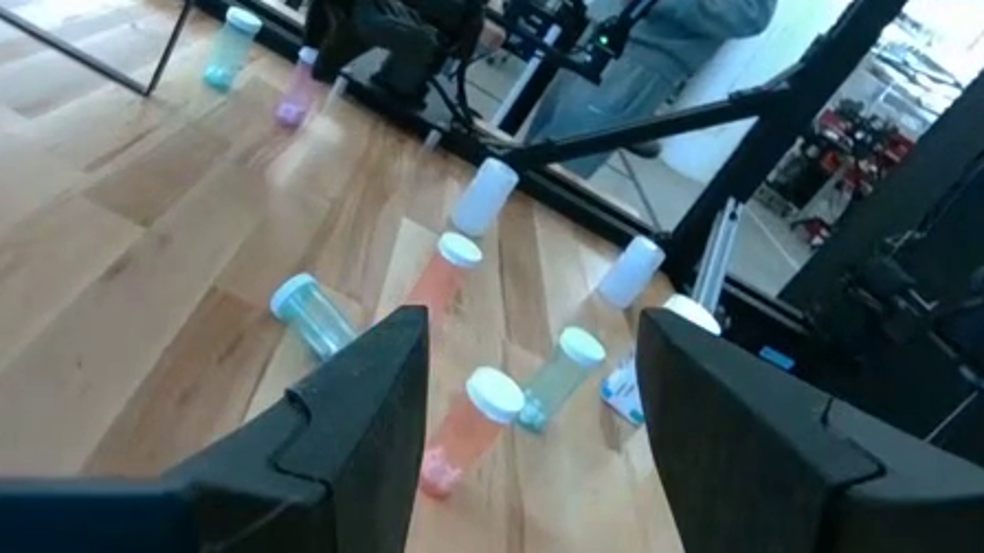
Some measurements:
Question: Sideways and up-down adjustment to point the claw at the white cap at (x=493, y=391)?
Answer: left 0.6 cm; down 12.2 cm

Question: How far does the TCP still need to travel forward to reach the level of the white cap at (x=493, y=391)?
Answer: 17.1 cm

